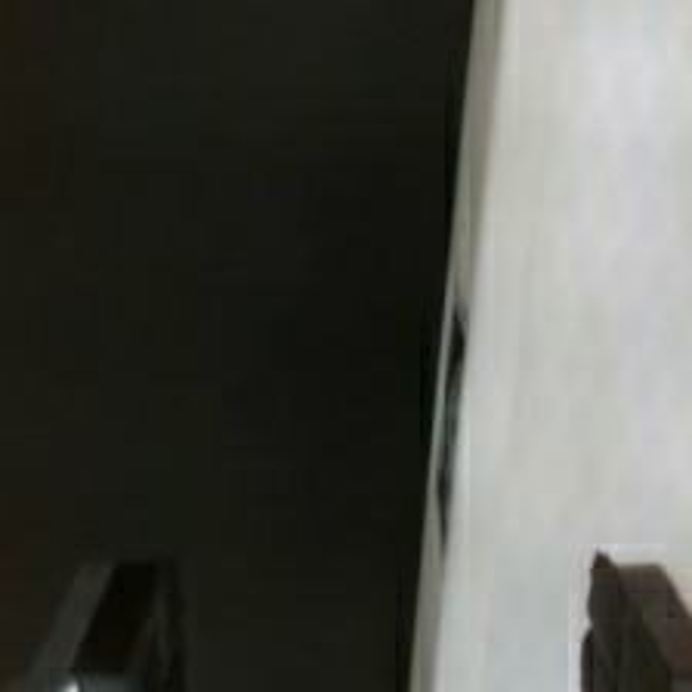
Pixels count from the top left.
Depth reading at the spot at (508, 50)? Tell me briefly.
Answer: 3.4 inches from the camera.
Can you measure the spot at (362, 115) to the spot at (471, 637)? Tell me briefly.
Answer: It comes to 2.5 inches.
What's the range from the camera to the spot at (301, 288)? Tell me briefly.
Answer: I'd say 3.8 inches.
